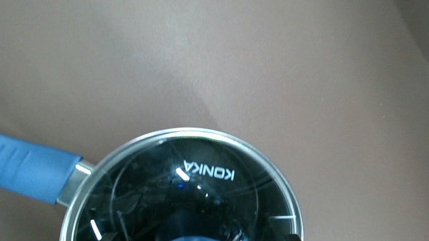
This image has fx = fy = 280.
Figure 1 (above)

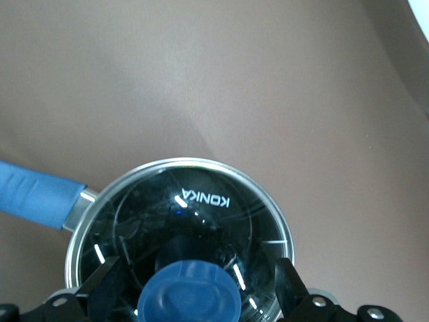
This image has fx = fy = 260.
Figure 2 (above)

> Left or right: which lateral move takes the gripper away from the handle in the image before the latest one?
Right.
